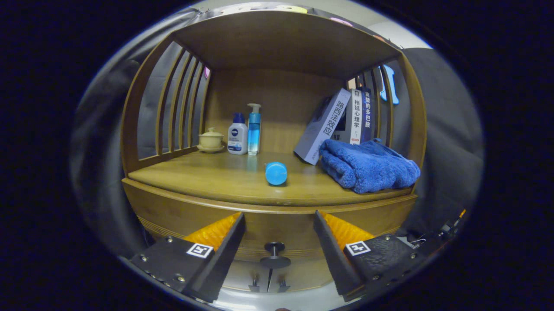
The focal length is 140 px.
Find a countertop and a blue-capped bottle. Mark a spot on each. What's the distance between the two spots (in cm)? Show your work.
Countertop: at (224, 181), depth: about 19.8 cm
Blue-capped bottle: at (277, 173), depth: about 19.5 cm
Gap in the image plane: about 8.0 cm
Depth gap = 19.8 - 19.5 = 0.3 cm
Straight-line distance = sqrt(gap in the image plane^2 + depth gap^2) = sqrt(8.0^2 + 0.3^2) = 8.0 cm
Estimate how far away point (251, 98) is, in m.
0.461
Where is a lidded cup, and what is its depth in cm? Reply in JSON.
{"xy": [210, 140], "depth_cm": 38.5}
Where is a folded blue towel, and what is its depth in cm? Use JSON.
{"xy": [367, 166], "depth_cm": 17.5}
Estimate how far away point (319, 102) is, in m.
0.482
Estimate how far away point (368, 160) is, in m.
0.184
